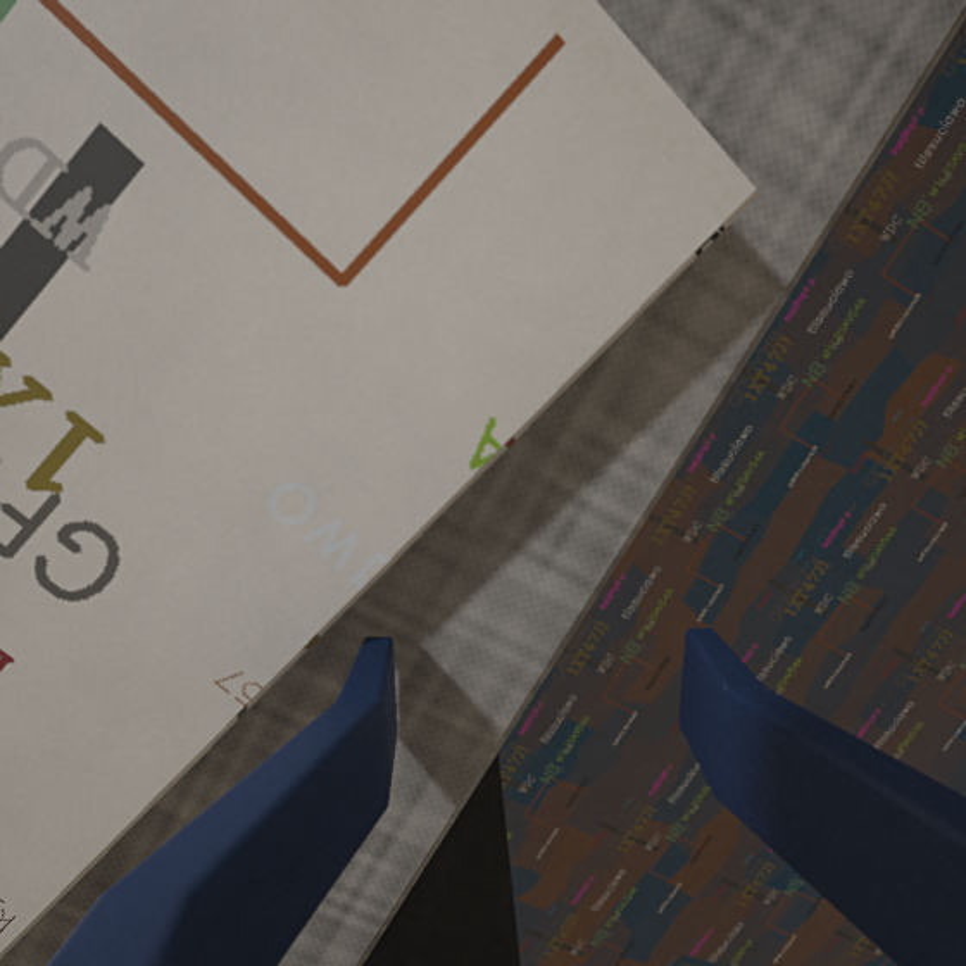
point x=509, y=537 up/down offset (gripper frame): 1 inch up
